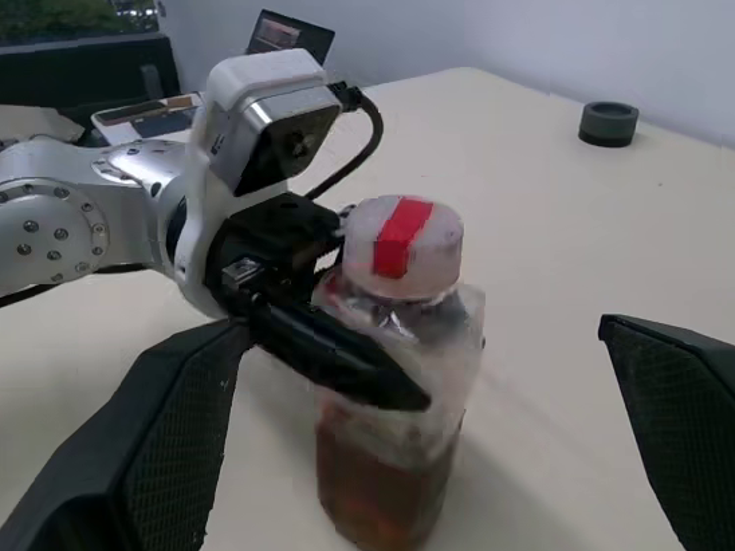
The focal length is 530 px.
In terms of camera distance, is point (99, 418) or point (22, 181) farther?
point (22, 181)

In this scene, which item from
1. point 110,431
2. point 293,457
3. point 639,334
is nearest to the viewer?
point 110,431

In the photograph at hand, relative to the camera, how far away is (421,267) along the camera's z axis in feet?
0.558

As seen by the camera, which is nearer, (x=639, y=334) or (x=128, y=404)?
(x=128, y=404)

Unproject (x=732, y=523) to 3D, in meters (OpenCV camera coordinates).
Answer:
(0.046, 0.031, 0.065)

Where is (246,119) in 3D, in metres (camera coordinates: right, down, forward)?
(-0.042, -0.054, 0.186)

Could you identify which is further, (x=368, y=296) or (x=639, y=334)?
(x=368, y=296)

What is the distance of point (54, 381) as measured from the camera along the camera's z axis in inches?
13.71

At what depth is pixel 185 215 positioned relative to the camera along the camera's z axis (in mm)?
245

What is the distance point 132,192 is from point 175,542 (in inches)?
8.67

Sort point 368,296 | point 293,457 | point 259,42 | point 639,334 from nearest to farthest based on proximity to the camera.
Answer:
point 639,334, point 368,296, point 293,457, point 259,42

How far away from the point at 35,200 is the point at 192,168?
7.9 centimetres

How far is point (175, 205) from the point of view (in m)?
0.249

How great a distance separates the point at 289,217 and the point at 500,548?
18.5 centimetres

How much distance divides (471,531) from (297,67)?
0.739 feet

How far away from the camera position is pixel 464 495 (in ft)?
0.895

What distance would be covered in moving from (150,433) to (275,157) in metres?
0.157

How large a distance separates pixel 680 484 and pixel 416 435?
0.406 feet

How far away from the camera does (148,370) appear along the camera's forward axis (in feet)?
0.242

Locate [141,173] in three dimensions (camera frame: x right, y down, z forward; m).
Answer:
(-0.111, -0.050, 0.260)

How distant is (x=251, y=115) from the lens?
0.185 m

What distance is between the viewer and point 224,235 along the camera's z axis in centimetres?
22.4

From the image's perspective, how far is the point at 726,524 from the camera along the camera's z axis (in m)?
0.066
